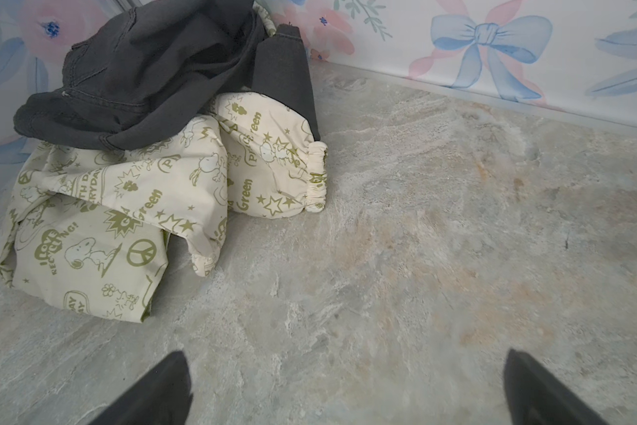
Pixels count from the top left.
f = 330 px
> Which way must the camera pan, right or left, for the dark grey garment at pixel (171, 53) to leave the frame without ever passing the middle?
right
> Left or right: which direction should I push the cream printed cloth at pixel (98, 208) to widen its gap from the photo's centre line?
left
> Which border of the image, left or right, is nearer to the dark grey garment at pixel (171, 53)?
left
